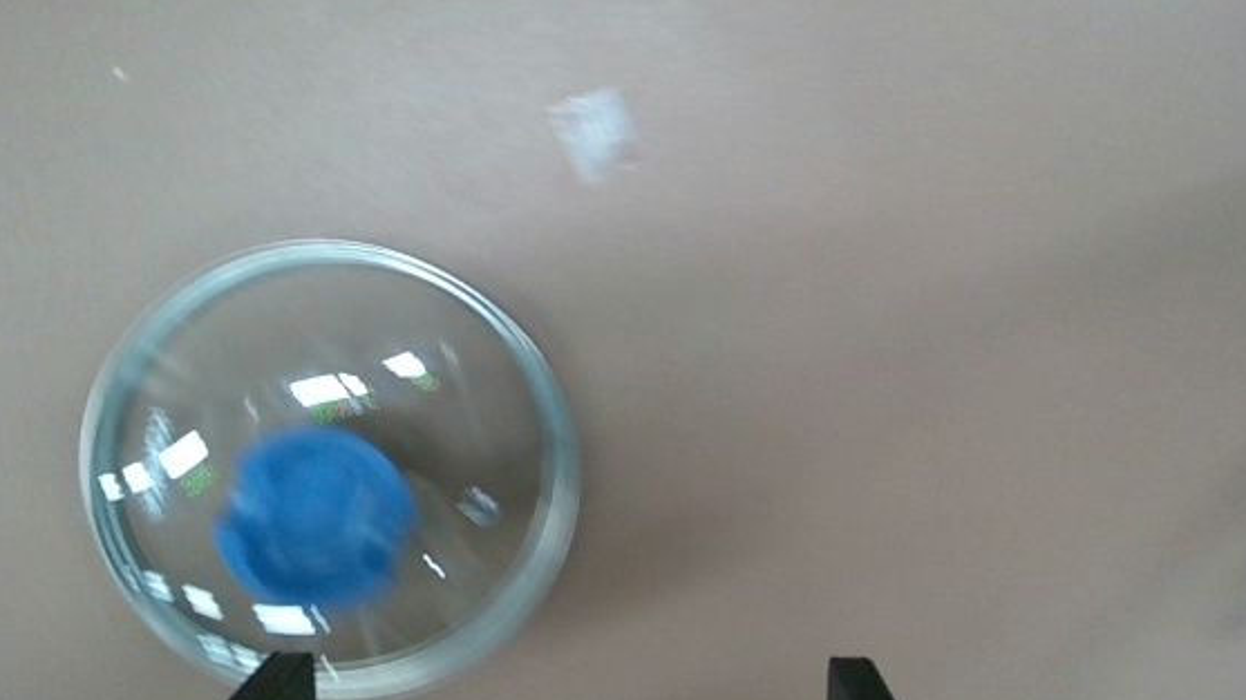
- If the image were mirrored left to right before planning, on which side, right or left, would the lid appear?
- right
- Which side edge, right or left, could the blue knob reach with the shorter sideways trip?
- left
